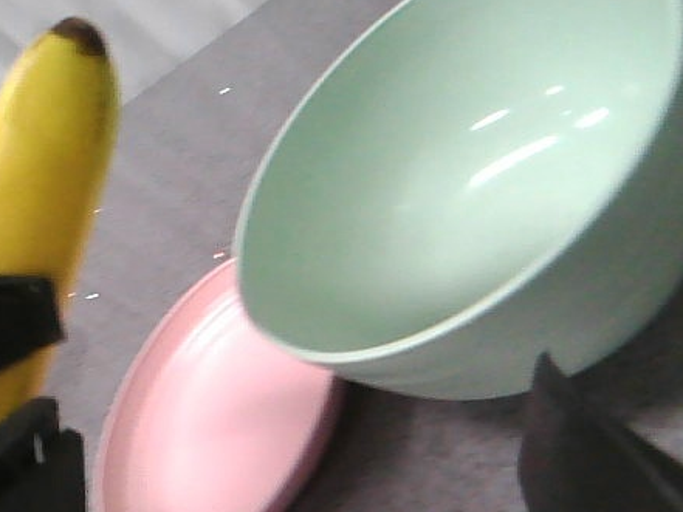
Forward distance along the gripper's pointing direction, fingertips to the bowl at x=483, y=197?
I'd say 9.9 inches.
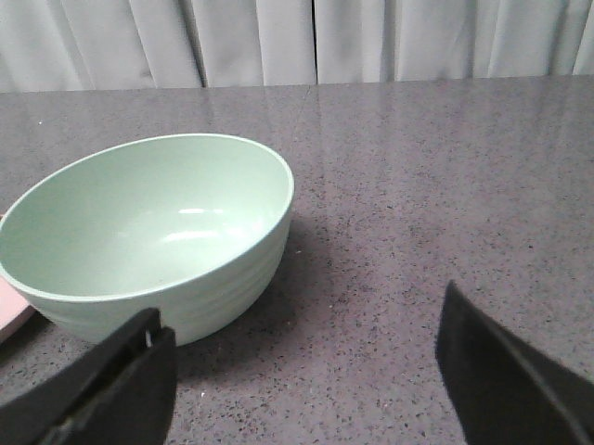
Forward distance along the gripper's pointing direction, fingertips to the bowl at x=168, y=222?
I'd say 11.0 inches.
